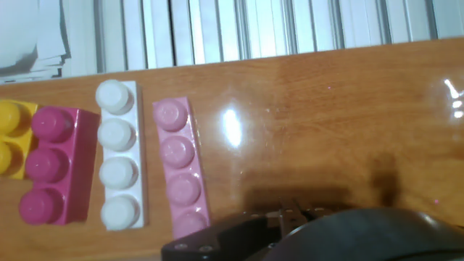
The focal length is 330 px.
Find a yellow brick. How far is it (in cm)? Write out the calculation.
Location: (18, 141)
Edge pixels: (19, 101), (19, 178)
Span in the image = 178 - 101 = 77 px
Actual span ≈ 6.2 cm
Distance from the camera = focal length × actual span / span in the image = 330 × 6.2 / 77 = 26.6 cm
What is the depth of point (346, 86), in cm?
30.6
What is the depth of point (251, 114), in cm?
30.5
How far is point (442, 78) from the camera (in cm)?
30.6
